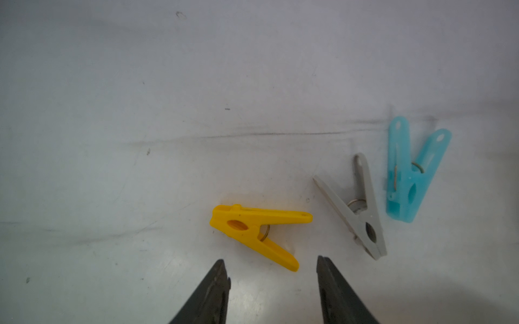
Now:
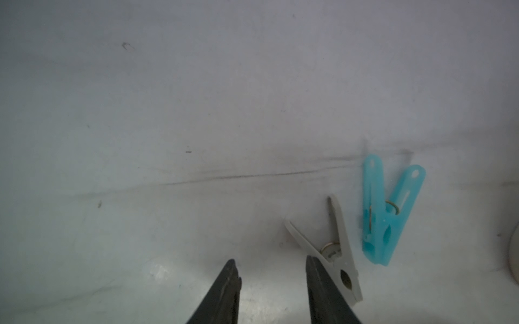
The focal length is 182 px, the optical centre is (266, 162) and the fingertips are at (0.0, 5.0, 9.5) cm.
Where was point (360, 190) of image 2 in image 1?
[385, 153]
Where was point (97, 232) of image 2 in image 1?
[144, 177]
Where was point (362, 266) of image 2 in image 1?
[386, 225]
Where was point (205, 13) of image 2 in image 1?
out of view
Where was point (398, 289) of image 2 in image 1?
[421, 253]
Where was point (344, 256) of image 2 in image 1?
[369, 209]
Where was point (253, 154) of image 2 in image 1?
[285, 114]
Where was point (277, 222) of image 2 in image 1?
[305, 178]
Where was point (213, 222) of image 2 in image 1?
[246, 175]
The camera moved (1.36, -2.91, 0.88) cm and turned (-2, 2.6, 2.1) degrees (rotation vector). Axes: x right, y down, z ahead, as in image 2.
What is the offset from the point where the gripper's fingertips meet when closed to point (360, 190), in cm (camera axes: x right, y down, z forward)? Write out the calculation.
Same point in image 1: (385, 153)
Lens distortion: small
With the camera's turn undone = (385, 153) rotated by (2, -2.6, -2.1) degrees = (373, 143)
Disparity in y = 143 − 190 = -47 px
Pixels from centre = 143 − 162 = -19 px
Depth = (focal length × move down − pixels from centre × move ahead) / disparity = (182 × (-2.91) − (-19) × 0.88) / (-47) = (-529.62 − (-16.72)) / (-47) = -512.9 / (-47) = 10.9 cm
Right of the camera = (x − centre x) × depth / focal length = (360 − 266) × 10.9 / 182 = 5.6 cm
Down from the camera = (y − centre y) × depth / focal length = (190 − 162) × 10.9 / 182 = 1.7 cm
Offset = (right, down, depth) − fingertips = (5.6, 1.7, 10.9) − (0.0, 5.0, 9.5) = (5.6, -3.3, 1.4) cm
Would closing now pinch that exact spot? no
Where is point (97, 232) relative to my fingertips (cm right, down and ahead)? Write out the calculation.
Same point in image 1: (144, 177)
Lens distortion: small
With the camera's turn undone = (144, 177) rotated by (2, -2.6, -2.1) degrees = (133, 176)
Disparity in y = 176 − 232 = -56 px
Pixels from centre = 176 − 162 = 14 px
Depth = (focal length × move down − pixels from centre × move ahead) / disparity = (182 × (-2.91) − 14 × 0.88) / (-56) = (-529.62 − 12.32) / (-56) = -541.94 / (-56) = 9.7 cm
Right of the camera ≈ -9.0 cm
Down from the camera ≈ 3.5 cm
Offset = (right, down, depth) − fingertips = (-9.0, 3.5, 9.7) − (0.0, 5.0, 9.5) = (-9.0, -1.5, 0.2) cm
Would closing now pinch that exact spot? no
